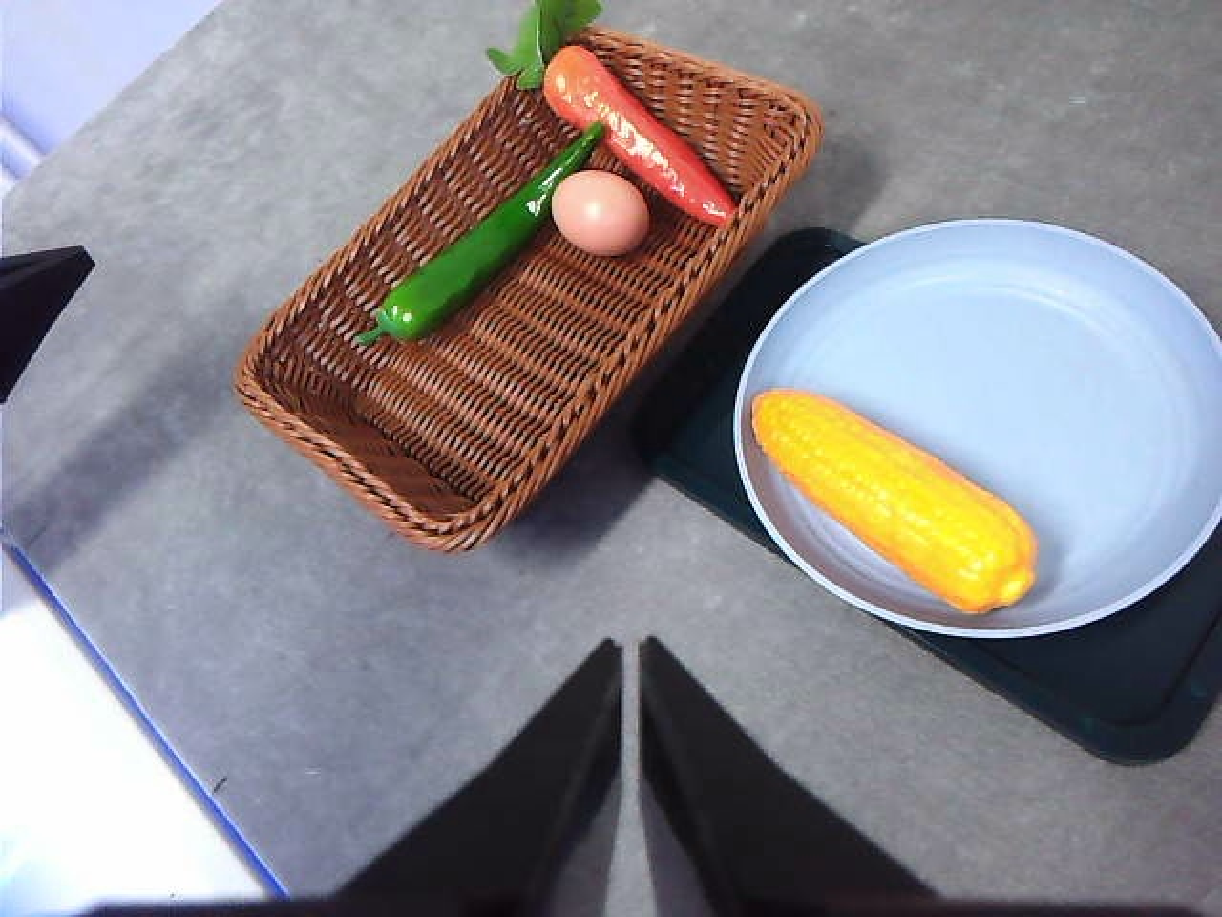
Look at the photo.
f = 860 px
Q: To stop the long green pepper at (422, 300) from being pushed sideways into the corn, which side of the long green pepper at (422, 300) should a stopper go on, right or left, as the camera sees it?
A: right
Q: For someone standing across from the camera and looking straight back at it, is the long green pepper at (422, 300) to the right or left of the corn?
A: right
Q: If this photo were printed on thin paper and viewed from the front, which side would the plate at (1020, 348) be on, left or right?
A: right
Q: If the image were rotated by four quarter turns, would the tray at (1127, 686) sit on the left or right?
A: right
